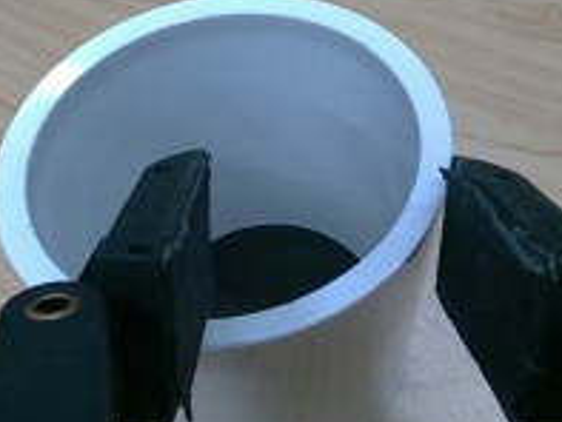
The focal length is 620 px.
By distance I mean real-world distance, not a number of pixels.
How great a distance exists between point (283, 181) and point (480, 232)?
0.330 feet

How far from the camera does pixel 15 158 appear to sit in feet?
0.393

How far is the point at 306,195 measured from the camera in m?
0.188

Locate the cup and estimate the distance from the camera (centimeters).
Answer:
(243,101), 16.6 centimeters

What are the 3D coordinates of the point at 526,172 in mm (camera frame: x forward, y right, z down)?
(221, 88, -14)

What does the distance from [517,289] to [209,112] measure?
0.107 m

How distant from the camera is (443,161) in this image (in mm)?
108

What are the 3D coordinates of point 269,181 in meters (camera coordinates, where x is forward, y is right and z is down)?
(0.187, -0.003, -0.009)

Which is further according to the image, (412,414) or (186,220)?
(412,414)

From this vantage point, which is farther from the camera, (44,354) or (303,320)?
(303,320)

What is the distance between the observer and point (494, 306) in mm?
87

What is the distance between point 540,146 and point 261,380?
0.552 ft

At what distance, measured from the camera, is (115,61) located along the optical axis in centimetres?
14.4

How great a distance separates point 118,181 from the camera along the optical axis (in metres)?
0.167

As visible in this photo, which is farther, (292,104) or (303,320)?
(292,104)

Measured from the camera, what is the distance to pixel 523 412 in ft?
0.269

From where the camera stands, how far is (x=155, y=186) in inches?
3.68
